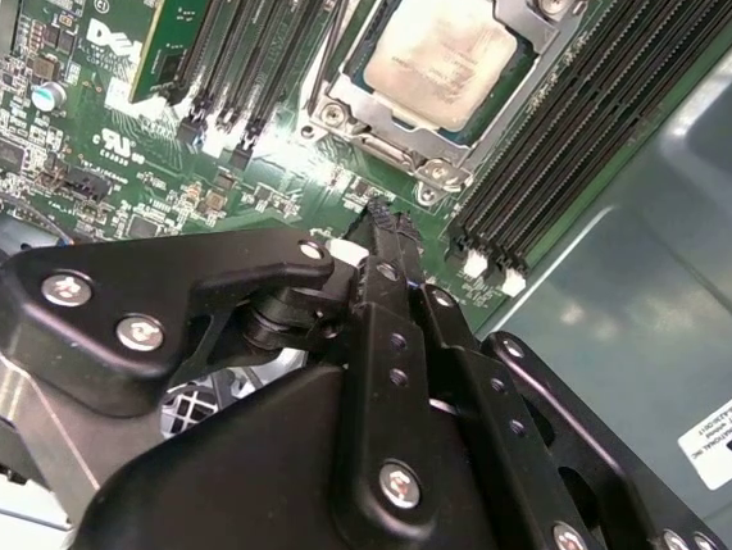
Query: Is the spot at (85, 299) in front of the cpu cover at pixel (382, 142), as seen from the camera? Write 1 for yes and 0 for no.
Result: 1
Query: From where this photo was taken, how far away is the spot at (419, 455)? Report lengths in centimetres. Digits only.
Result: 6.9
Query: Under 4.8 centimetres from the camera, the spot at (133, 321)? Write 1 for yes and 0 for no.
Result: 0
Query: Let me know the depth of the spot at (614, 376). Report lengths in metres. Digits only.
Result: 0.175
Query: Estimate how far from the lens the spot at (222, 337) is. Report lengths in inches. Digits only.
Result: 4.1
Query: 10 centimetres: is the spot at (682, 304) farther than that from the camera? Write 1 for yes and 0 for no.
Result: 1
